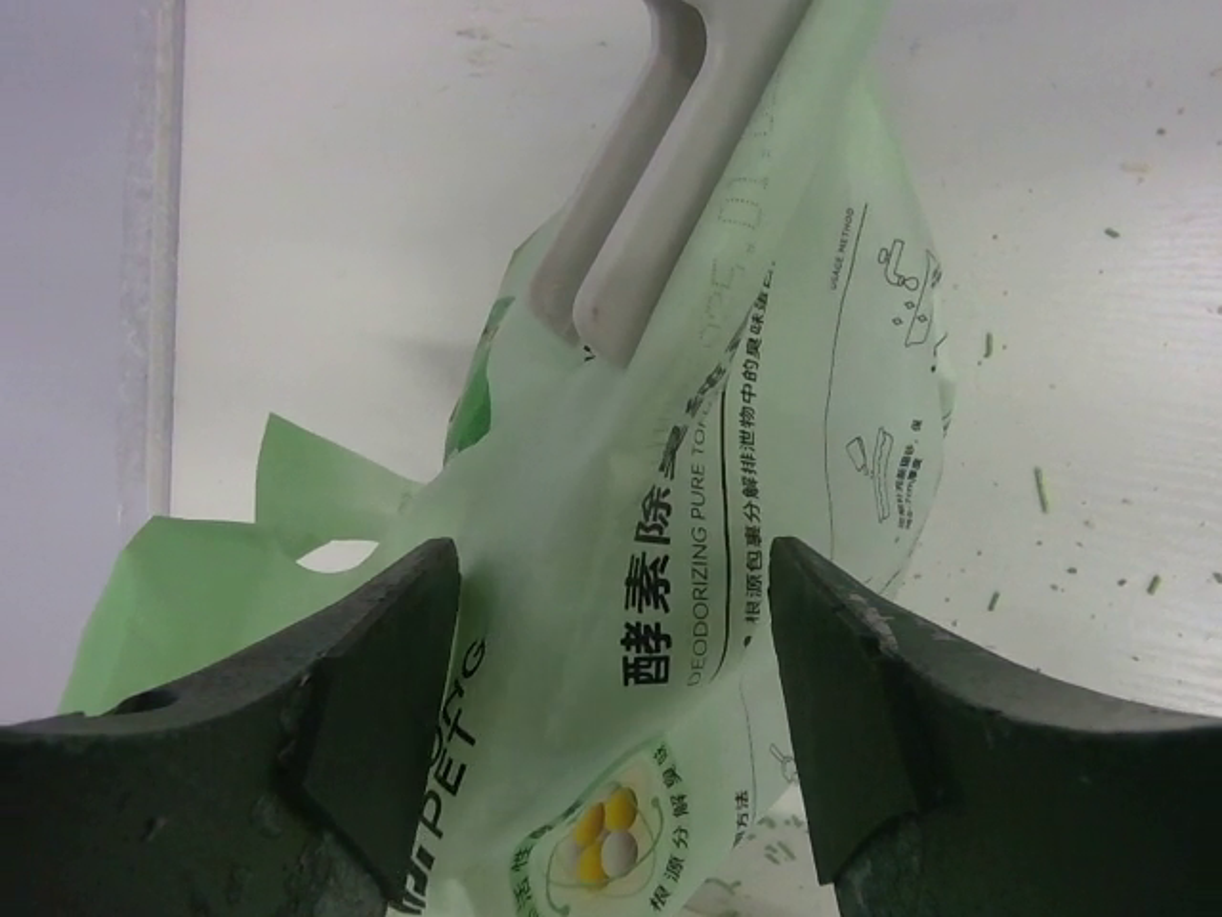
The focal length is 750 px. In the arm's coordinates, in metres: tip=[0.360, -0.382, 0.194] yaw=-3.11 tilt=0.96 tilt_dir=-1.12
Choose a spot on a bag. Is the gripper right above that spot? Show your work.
Bag: at (613, 501)
Where the gripper would land: (610, 553)
Error right in the image ≈ 0.009 m
Error up in the image ≈ 0.013 m
Image right, in the arm's axes = (cos(yaw), sin(yaw)) = (cos(-3.11), sin(-3.11)) = (-1.000, -0.032)
Image up, in the arm's axes = (-sin(yaw), cos(yaw)) = (0.032, -1.000)
Move = error right × image right + error up × image up = 0.009 × (-1.000, -0.032) + 0.013 × (0.032, -1.000) = (-0.009, -0.013) m
Goal = tip + move = (0.360, -0.382) + (-0.009, -0.013) = (0.351, -0.395) m
Length of the move = √((-0.009)² + (-0.013)²) = 0.016 m
Lined up (within 0.02 m)? 0.016 < 0.02, so yes
